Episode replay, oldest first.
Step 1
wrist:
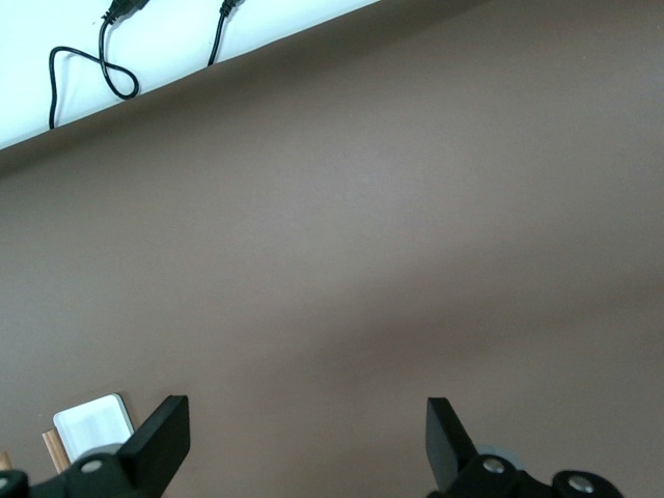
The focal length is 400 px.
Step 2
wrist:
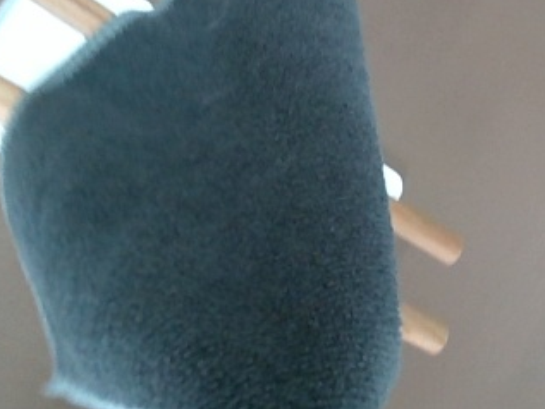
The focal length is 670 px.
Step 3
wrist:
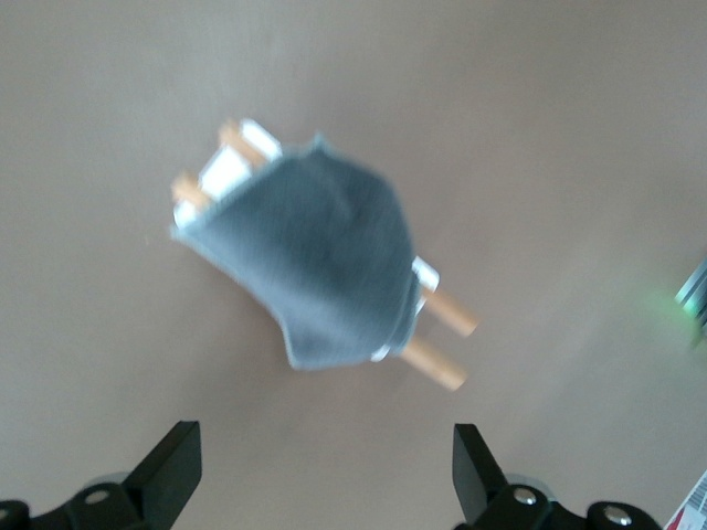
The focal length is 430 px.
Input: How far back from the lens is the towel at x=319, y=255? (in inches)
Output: About 9.6 inches from the camera.
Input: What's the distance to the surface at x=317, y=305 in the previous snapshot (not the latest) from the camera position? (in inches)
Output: I'd estimate 5.1 inches.
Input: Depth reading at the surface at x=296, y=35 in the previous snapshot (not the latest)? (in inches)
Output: The depth is 6.4 inches.
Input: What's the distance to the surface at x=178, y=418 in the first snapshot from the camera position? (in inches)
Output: Somewhere near 5.5 inches.
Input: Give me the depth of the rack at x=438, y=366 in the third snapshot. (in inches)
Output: About 12.6 inches from the camera.
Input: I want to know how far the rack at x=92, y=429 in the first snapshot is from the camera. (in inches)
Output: Somewhere near 23.5 inches.
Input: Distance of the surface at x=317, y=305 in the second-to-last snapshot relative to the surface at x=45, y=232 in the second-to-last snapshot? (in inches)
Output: Just about 2.3 inches.
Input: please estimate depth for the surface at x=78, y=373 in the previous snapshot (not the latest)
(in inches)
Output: About 5.2 inches.
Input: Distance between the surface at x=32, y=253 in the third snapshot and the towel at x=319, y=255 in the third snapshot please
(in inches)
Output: The distance is about 10.1 inches.
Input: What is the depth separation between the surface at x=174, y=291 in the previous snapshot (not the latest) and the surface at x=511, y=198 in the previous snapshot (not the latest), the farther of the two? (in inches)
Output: Looks like 12.3 inches.
